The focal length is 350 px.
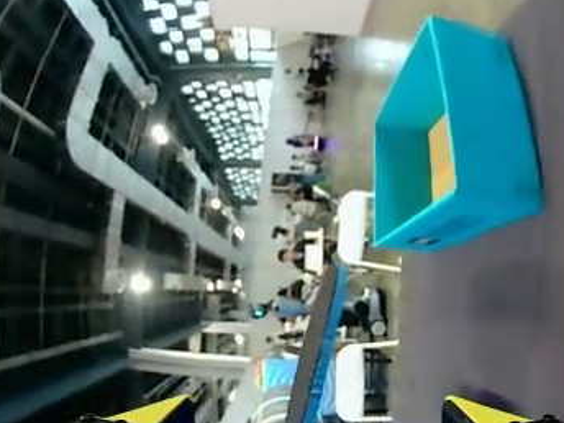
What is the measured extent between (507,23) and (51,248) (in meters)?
5.329

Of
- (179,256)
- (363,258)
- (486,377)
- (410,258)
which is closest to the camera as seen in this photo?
(486,377)

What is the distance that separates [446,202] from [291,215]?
621.3 centimetres

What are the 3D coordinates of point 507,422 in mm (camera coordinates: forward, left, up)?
(66, -61, -55)

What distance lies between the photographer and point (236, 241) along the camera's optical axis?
7276 mm

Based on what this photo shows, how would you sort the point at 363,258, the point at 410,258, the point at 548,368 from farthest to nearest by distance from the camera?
the point at 363,258 > the point at 410,258 > the point at 548,368

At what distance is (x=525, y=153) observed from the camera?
36.6cm

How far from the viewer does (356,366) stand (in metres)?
1.694

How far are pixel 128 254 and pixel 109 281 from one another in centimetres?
68.5

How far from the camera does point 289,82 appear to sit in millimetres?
6906

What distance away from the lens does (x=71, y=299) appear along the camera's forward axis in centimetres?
453.7

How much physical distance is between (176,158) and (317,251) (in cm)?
437.5

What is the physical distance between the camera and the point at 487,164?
359 mm

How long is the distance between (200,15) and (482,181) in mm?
6640

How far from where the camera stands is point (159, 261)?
682.1 cm

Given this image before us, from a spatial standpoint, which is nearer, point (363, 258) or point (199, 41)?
point (363, 258)

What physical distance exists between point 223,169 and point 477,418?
24.885 ft

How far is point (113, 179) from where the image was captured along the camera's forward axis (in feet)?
18.193

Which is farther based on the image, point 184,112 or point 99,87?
point 184,112

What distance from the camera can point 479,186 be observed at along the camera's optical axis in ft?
1.155

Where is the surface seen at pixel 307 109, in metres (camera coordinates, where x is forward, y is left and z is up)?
(6.871, -0.477, 2.117)

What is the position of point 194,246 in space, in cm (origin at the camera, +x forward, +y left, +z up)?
(717.6, 187.3, -70.4)

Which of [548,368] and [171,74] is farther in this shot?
[171,74]
